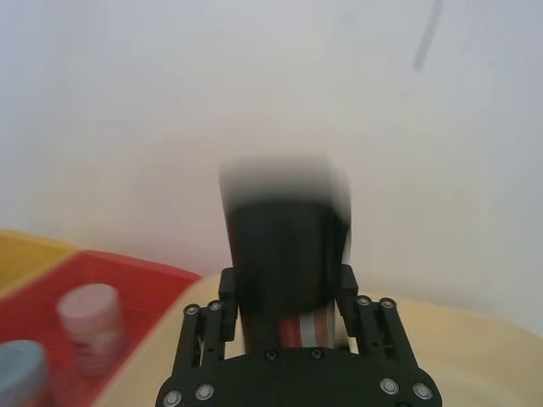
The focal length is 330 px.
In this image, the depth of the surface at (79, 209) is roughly 57.2cm.
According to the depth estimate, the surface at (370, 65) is 32.2cm from the camera.
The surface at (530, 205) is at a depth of 32.9cm.
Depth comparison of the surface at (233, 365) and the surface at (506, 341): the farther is the surface at (506, 341).
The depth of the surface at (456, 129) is 31.9cm.
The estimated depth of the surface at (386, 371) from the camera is 10.6cm.
